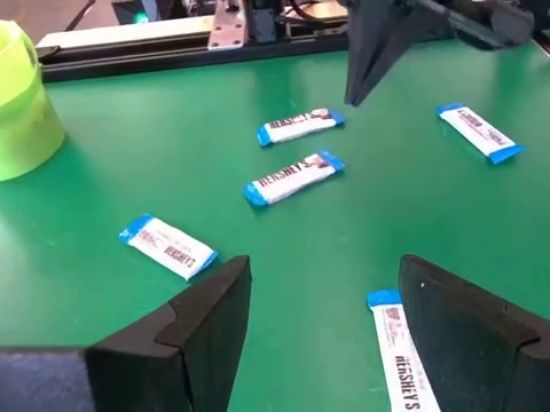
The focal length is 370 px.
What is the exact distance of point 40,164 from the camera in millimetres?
420

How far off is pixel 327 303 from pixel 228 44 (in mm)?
403

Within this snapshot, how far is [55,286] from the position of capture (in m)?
0.309

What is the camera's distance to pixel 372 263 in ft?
0.924

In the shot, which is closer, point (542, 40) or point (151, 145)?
point (151, 145)

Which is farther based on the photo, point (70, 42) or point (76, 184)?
point (70, 42)

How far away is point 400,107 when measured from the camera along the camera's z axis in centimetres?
40.9

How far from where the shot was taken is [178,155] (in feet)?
1.320

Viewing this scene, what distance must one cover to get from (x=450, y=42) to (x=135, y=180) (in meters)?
0.441

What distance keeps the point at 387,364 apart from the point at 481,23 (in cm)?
23.1

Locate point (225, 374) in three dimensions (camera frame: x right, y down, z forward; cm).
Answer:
(-1.1, 3.7, 8.0)

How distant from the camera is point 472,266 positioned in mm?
268

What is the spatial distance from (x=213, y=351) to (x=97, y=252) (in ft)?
0.955

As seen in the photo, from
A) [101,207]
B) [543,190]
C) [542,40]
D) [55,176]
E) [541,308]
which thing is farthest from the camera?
[542,40]

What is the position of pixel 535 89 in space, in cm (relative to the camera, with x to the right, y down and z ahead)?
(29.5, -13.2, 40.1)

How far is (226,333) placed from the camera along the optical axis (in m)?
0.079

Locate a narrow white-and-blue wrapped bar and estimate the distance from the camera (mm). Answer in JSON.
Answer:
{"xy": [400, 363], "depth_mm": 224}

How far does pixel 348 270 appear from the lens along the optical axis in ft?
0.921
